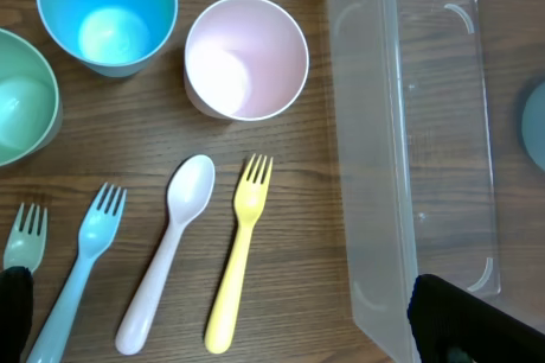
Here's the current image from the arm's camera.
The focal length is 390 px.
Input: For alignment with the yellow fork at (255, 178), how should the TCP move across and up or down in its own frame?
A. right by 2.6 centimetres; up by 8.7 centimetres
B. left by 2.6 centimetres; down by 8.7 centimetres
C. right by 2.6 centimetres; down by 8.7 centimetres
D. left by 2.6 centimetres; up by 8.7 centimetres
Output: C
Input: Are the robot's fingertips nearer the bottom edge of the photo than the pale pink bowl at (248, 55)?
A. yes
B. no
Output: A
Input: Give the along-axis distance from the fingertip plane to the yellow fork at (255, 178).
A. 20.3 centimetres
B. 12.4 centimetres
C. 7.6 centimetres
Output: A
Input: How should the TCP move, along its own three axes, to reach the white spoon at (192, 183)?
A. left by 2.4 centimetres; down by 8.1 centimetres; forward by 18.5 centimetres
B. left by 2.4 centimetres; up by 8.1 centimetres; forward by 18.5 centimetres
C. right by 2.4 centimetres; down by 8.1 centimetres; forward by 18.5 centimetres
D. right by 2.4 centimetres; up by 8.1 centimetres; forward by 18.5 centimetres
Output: A
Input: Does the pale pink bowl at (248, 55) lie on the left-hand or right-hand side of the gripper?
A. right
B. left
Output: A
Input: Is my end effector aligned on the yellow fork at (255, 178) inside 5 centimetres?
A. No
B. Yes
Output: A
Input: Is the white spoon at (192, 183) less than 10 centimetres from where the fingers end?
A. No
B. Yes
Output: A
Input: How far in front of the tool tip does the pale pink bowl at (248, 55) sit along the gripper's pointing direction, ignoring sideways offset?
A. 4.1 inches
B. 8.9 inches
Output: B
